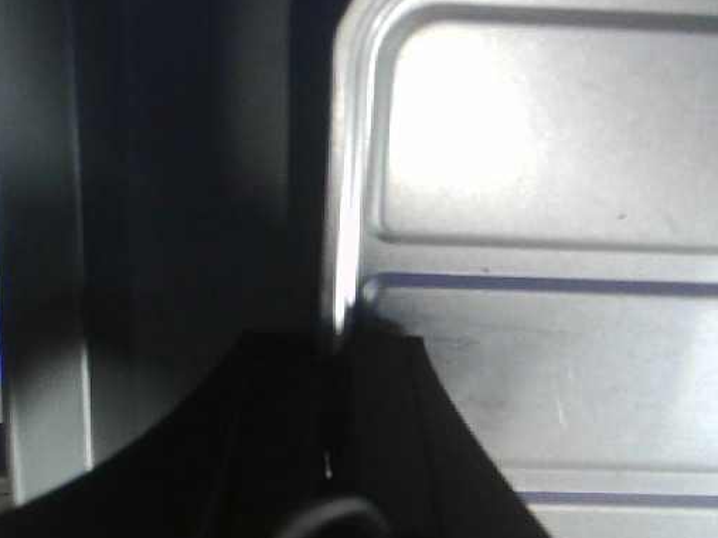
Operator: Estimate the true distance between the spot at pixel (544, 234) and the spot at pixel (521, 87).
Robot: 1.0 inches
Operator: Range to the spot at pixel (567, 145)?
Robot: 4.6 inches
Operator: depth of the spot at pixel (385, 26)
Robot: 4.1 inches
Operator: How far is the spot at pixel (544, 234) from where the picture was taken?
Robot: 4.8 inches
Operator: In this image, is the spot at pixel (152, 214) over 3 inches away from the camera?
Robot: yes
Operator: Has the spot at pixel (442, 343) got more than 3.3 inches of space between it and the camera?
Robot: yes
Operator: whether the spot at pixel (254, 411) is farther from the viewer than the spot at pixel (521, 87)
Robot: no
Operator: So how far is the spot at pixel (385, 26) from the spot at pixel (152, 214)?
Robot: 2.0 inches
